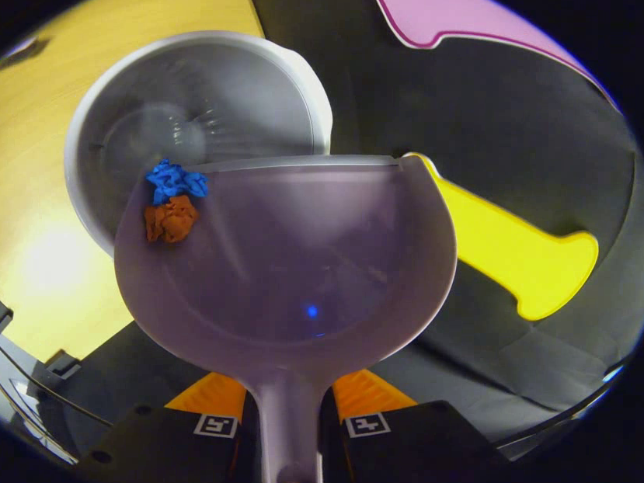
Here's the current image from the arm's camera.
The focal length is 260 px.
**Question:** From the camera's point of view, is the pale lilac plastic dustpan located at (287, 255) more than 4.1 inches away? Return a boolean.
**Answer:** true

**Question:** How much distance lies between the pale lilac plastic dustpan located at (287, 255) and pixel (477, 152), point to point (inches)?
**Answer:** around 11.4 inches

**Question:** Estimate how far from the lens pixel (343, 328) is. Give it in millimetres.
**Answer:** around 151 millimetres

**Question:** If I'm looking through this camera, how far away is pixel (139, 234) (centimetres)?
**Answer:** around 13.1 centimetres

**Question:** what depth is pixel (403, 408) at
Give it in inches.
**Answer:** around 2.8 inches

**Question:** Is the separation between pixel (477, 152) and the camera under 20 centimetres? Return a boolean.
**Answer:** false

